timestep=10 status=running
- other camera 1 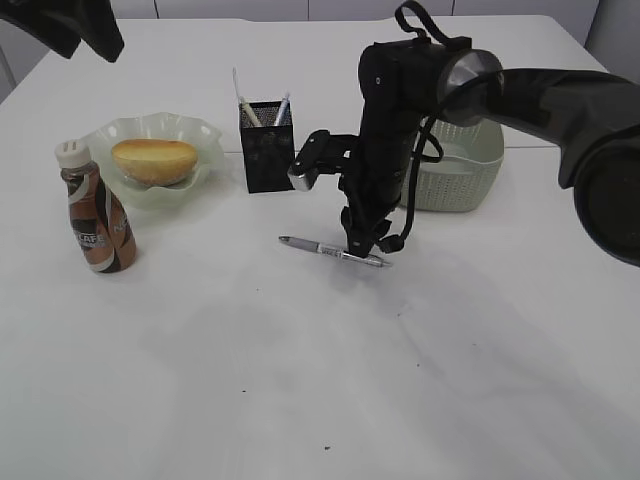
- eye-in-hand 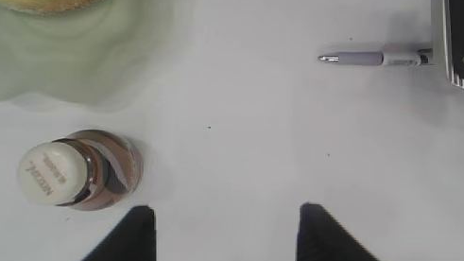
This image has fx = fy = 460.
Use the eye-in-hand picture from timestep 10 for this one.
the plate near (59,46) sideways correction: Left: 14 centimeters
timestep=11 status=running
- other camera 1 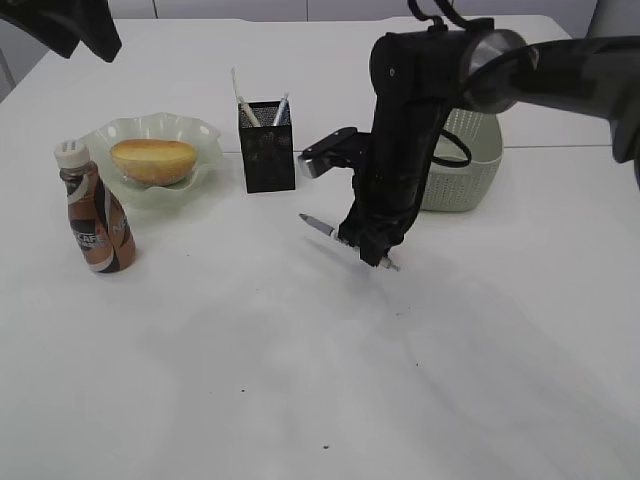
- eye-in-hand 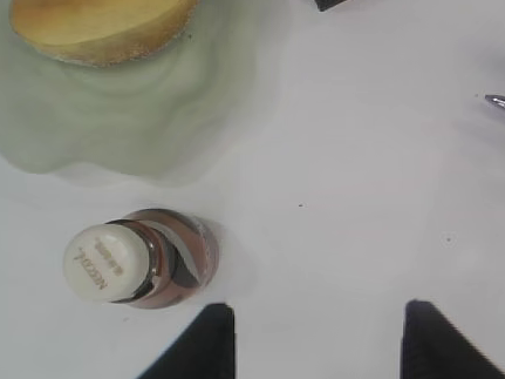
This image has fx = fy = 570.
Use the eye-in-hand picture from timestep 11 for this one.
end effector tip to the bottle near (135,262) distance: 14 centimeters
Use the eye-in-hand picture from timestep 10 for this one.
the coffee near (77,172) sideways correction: Left: 8 centimeters
